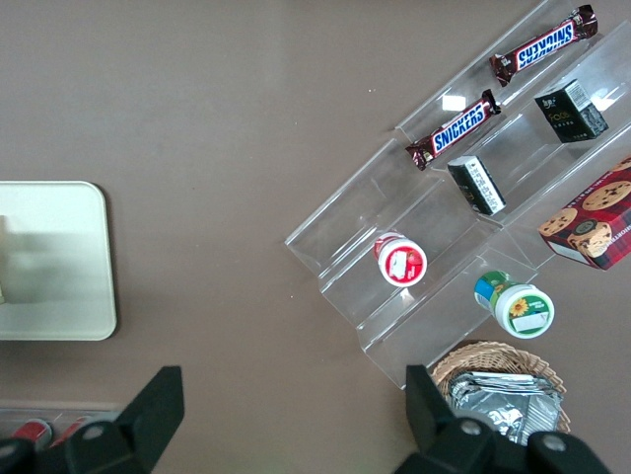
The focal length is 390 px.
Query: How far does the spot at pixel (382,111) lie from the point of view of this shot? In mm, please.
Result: It's 584 millimeters away.
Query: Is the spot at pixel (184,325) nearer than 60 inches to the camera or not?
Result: Yes
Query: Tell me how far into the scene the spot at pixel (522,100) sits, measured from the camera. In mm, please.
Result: Looks like 559 millimeters.
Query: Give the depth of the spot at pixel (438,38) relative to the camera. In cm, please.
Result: The camera is 56.7 centimeters from the spot at pixel (438,38).
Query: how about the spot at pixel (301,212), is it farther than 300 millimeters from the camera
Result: Yes
